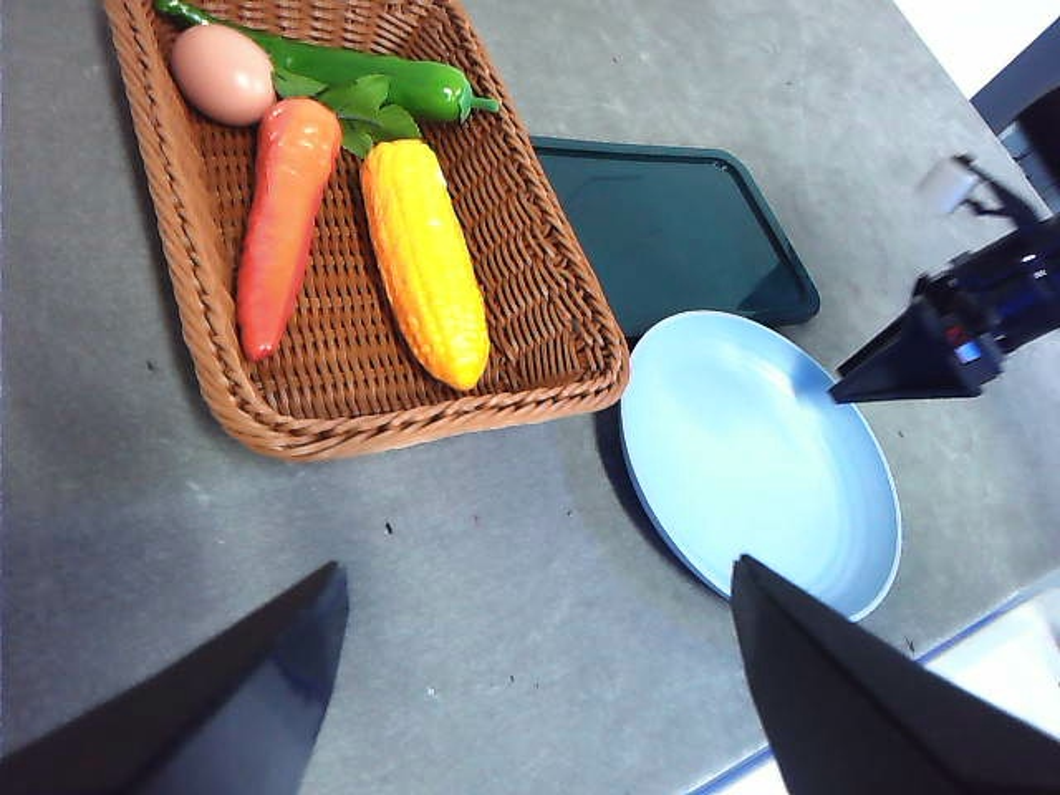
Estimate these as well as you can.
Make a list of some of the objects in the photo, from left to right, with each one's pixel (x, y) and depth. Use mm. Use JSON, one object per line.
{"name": "brown egg", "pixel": [219, 70], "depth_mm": 368}
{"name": "red carrot", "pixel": [298, 138], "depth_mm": 362}
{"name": "brown wicker basket", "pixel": [342, 381], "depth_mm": 354}
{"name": "green chili pepper", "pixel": [428, 90], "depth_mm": 415}
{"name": "yellow corn", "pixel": [436, 300], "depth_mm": 350}
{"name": "dark green tray", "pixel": [664, 231], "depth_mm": 546}
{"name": "light blue plate", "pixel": [736, 441], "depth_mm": 472}

